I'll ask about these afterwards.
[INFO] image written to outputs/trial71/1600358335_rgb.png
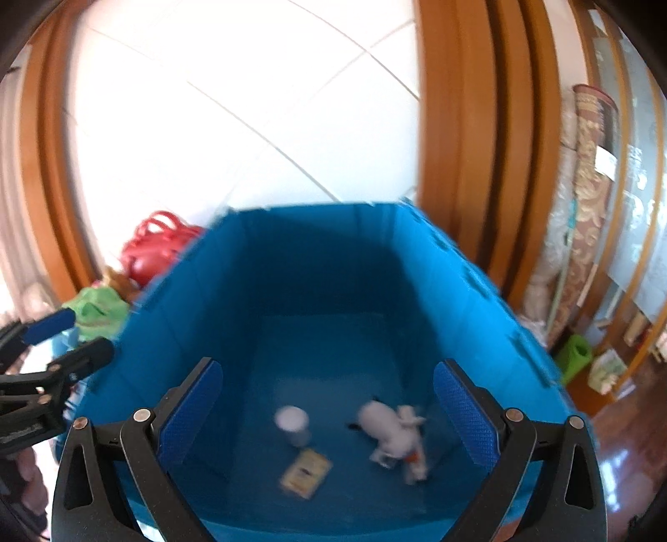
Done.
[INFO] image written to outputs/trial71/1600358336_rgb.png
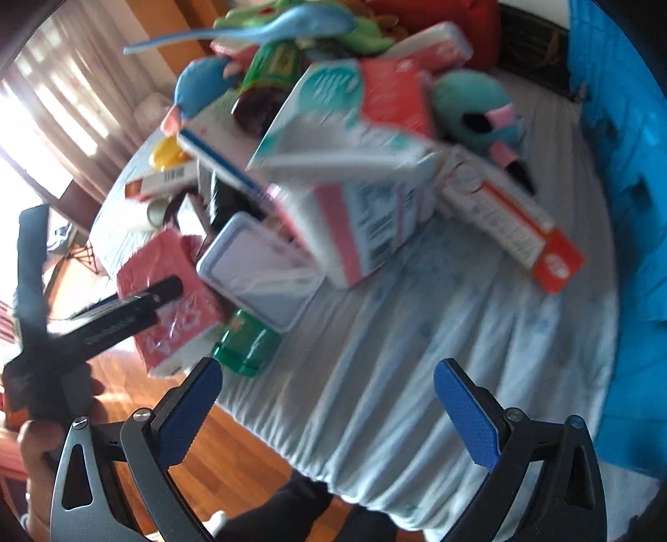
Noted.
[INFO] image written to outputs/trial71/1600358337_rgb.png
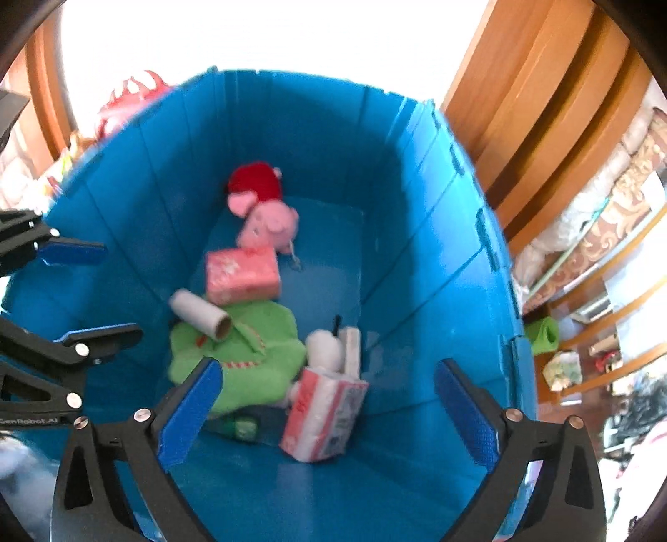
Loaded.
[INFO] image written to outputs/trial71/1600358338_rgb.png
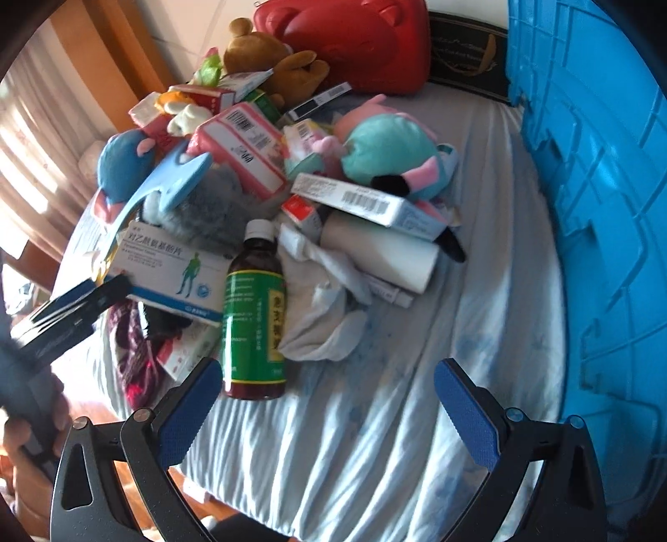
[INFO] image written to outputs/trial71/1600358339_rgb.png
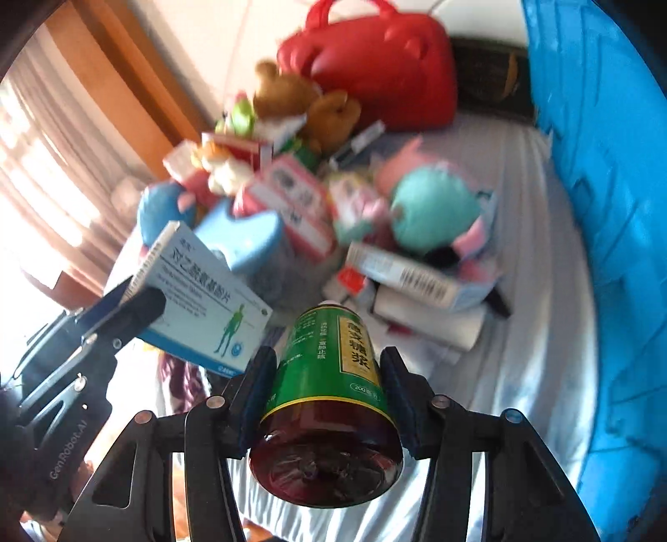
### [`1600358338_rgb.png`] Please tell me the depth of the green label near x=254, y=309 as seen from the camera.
18 cm.

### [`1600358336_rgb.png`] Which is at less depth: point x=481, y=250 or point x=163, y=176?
Point x=481, y=250.

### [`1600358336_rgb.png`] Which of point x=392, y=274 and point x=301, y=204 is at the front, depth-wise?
Point x=301, y=204.

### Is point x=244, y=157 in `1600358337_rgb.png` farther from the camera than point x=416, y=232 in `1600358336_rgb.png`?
Yep.

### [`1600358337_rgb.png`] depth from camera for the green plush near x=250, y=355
36 cm.

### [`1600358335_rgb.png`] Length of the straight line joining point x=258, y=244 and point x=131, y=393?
35 cm.

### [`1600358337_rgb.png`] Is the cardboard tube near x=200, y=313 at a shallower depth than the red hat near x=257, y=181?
Yep.

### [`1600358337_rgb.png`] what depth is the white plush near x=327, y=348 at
36 cm.

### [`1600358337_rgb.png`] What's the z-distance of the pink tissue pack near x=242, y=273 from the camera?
39 cm.

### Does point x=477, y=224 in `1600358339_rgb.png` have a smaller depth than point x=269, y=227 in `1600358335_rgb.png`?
Yep.

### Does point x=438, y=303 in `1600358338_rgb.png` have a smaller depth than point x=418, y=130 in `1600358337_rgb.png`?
Yep.

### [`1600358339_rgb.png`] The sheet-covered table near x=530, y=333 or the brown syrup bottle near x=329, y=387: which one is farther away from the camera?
The sheet-covered table.

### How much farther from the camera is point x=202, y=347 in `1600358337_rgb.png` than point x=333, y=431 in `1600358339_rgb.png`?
29 cm.

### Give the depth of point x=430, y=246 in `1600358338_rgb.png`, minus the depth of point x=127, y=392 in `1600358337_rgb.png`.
-5 cm.

